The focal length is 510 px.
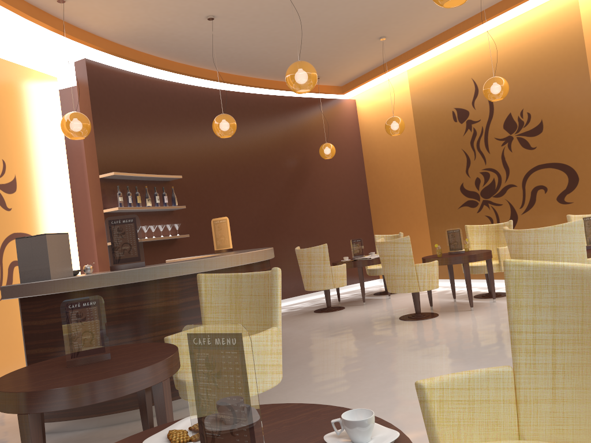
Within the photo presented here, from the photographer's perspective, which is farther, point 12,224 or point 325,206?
point 325,206

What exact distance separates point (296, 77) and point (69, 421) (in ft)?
10.9

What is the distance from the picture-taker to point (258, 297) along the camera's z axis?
3307mm

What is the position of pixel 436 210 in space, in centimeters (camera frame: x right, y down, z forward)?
(246, -19, 892)

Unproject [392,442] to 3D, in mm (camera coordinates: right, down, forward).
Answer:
(223, 506, 1174)

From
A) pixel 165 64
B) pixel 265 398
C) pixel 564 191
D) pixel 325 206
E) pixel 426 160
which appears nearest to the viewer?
pixel 265 398

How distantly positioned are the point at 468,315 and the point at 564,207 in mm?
2311

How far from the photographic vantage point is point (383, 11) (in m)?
6.82

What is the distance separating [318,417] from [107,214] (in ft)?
18.8

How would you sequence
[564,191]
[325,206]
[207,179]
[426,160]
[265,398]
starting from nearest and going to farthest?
1. [265,398]
2. [564,191]
3. [207,179]
4. [426,160]
5. [325,206]

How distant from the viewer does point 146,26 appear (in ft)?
20.8

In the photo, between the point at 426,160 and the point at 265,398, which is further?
the point at 426,160

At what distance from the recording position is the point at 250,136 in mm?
8951

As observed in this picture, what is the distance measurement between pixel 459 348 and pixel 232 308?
90.4 inches

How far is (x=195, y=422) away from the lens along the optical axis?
1.17m

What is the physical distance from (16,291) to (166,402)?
1889 millimetres

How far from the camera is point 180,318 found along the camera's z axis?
3879 millimetres

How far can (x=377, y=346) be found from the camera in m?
5.05

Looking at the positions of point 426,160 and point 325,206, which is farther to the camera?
point 325,206

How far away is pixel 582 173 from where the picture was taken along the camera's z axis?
22.0ft

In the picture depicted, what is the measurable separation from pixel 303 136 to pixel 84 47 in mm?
4343

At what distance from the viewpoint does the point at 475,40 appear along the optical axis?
311 inches

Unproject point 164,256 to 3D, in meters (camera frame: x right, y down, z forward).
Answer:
(-1.89, 0.50, 7.35)
